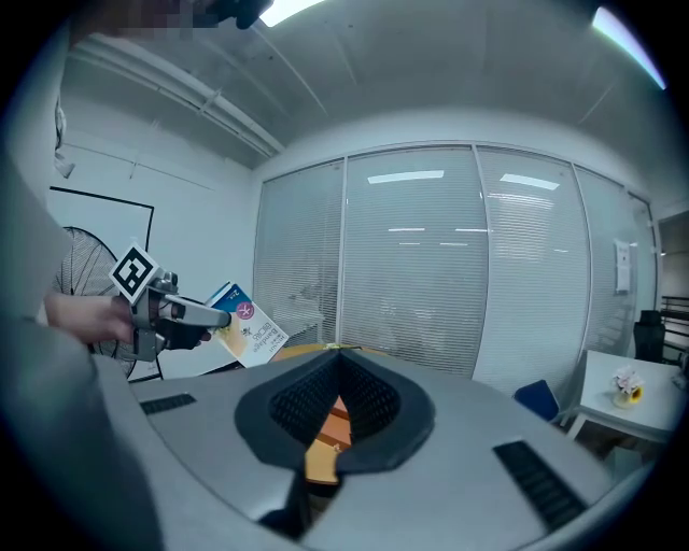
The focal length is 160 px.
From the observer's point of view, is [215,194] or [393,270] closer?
[393,270]

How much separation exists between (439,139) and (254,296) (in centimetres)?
236.1

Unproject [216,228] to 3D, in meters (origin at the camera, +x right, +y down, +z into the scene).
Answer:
(-1.371, -0.469, 1.469)

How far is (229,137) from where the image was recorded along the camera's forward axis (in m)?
1.423

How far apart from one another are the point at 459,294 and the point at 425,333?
0.361 metres

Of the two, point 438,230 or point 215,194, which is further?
point 215,194

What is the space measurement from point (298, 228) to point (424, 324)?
134.3cm

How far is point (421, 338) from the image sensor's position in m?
1.070

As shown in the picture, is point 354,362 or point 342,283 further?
point 342,283

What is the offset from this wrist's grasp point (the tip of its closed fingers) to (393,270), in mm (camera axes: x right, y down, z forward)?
(368, -63, 1054)

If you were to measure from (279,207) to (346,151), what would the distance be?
0.873 m

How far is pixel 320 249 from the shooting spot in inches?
54.79

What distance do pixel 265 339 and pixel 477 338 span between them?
51.82 inches

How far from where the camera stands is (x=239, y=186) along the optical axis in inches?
65.67

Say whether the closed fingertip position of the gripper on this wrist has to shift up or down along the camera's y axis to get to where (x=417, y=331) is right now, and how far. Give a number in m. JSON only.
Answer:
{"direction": "down", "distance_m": 0.382}

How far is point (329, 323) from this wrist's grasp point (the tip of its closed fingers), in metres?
1.287

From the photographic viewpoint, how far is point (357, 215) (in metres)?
1.270

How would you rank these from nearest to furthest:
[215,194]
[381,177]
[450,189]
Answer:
[450,189] → [381,177] → [215,194]

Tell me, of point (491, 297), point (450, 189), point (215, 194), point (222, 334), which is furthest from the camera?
point (215, 194)

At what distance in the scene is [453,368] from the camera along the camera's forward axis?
3.169 feet

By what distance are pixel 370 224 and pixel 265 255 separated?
3.747 ft

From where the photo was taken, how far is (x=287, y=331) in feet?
4.913

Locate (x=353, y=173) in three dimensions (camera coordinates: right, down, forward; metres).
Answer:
(0.084, -0.854, 1.289)

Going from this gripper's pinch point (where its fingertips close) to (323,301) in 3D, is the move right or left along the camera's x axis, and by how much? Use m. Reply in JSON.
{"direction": "left", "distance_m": 0.168}

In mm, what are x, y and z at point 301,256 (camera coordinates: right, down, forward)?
(-385, -141, 1459)

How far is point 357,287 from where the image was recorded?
4.127 feet

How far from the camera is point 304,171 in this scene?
1.490 metres
